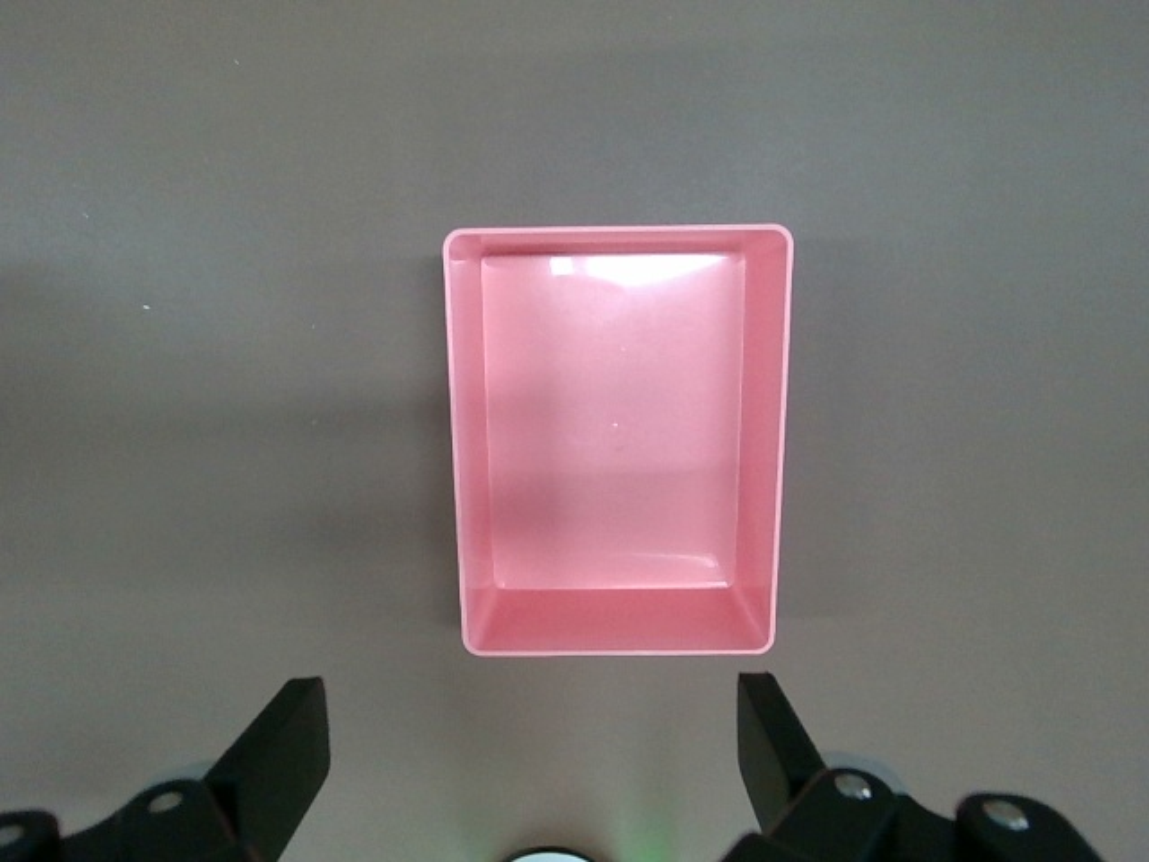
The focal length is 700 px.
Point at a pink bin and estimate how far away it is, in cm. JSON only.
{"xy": [616, 351], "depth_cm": 58.7}
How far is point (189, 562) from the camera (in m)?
0.637
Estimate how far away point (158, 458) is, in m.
0.616
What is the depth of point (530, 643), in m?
0.547
